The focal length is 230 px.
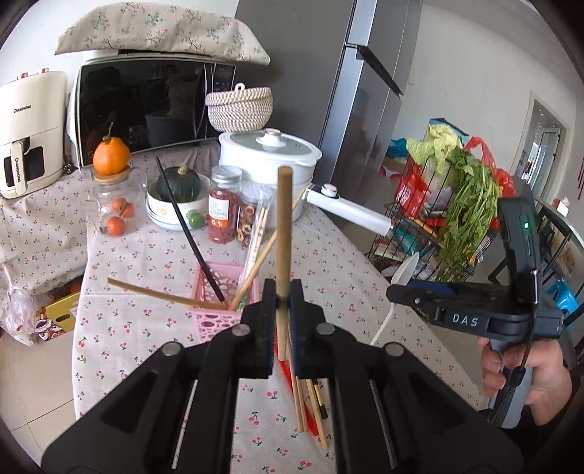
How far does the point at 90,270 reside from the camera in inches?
11.48

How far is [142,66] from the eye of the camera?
33.3 centimetres

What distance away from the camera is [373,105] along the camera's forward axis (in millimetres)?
702

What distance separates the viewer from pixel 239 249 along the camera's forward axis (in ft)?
1.45

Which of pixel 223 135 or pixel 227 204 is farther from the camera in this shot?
pixel 223 135

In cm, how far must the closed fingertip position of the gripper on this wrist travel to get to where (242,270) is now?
15.2

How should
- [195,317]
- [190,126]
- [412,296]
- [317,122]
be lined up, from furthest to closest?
[317,122] > [190,126] > [195,317] > [412,296]

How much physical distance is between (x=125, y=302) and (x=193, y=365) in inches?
12.26

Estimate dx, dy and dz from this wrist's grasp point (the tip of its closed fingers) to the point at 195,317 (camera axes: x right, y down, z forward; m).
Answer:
(-0.094, 0.062, 0.089)

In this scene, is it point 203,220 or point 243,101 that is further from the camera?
point 243,101

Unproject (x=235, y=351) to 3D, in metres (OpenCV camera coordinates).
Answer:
(-0.016, 0.042, 0.068)

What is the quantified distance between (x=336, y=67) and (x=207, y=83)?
1.238 feet

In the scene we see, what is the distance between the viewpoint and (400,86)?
35.13 inches

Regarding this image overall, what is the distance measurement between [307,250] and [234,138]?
0.965ft

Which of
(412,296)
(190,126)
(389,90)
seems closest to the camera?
(412,296)

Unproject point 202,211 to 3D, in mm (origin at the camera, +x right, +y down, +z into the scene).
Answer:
(-158, -36, 425)

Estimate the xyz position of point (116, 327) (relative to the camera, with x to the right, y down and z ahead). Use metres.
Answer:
(-0.240, 0.144, 0.238)

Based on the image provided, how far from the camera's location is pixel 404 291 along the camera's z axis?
0.18 metres

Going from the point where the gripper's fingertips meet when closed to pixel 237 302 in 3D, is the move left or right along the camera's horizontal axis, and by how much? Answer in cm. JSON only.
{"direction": "left", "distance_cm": 5.4}

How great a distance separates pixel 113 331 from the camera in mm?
231

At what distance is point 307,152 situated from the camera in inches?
18.64

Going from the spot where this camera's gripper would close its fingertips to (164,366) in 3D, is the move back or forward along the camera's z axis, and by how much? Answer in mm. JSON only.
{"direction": "back", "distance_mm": 76}

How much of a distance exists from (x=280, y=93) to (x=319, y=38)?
0.25 meters

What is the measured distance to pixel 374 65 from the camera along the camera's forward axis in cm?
56.3

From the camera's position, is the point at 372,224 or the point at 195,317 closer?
the point at 195,317

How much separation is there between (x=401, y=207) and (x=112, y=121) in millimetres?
737

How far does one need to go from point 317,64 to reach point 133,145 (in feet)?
1.91
